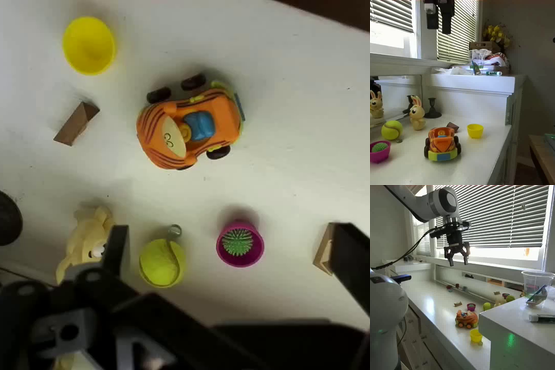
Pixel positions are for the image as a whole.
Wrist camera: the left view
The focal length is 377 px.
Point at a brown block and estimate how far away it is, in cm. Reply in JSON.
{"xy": [77, 123], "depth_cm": 46.5}
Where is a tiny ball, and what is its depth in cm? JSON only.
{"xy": [237, 242], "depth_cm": 49.1}
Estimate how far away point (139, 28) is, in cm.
42.3
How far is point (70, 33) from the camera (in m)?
0.425
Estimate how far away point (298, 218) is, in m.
0.483
